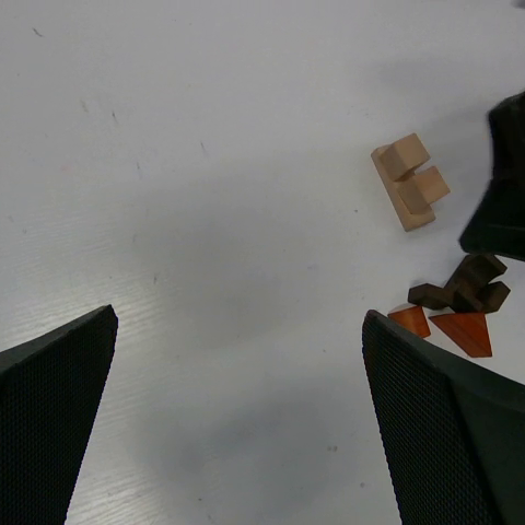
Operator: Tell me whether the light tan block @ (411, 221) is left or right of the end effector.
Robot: For the light tan block @ (411, 221), it's right.
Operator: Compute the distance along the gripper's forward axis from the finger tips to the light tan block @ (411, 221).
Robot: 0.223 meters.
